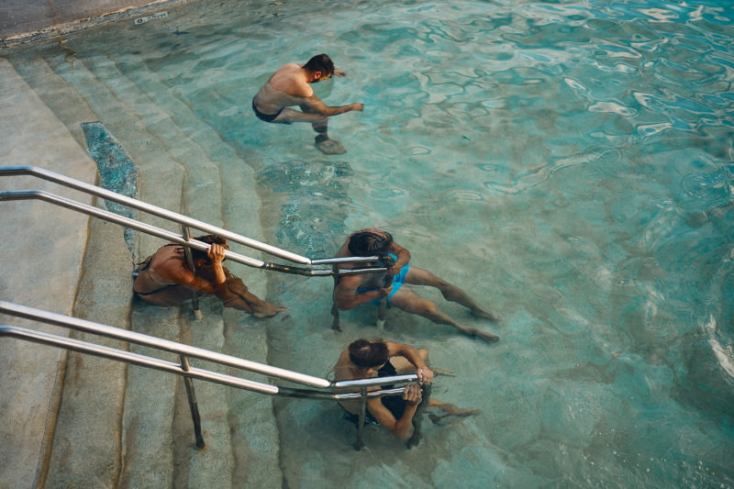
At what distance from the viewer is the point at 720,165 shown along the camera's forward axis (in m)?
6.38

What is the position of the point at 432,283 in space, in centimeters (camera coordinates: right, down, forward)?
(64, 38, 490)

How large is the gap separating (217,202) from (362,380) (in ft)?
10.6

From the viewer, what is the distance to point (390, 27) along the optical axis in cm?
938

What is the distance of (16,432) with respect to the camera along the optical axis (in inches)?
117

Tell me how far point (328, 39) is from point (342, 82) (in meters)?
1.45

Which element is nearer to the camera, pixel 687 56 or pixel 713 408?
pixel 713 408

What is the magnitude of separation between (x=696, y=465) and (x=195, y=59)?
8.65 m

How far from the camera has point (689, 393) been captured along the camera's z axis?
4.15 meters

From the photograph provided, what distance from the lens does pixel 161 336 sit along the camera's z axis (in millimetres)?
3943

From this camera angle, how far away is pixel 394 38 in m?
9.07

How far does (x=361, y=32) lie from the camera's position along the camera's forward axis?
9.24 m

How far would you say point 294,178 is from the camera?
613 centimetres

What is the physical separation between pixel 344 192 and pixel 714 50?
24.2 ft

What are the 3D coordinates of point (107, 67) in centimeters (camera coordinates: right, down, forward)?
(-423, -289, 816)

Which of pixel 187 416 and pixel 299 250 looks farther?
pixel 299 250

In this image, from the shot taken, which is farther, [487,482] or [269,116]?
[269,116]

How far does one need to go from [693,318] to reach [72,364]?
17.1ft

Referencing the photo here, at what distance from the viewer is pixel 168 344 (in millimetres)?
2438

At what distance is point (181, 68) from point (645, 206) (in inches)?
284

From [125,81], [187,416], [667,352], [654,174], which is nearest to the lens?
[187,416]

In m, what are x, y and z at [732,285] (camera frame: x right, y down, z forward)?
(3.60, 0.41, 4.92)

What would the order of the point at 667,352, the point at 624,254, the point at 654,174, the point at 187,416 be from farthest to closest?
the point at 654,174 → the point at 624,254 → the point at 667,352 → the point at 187,416
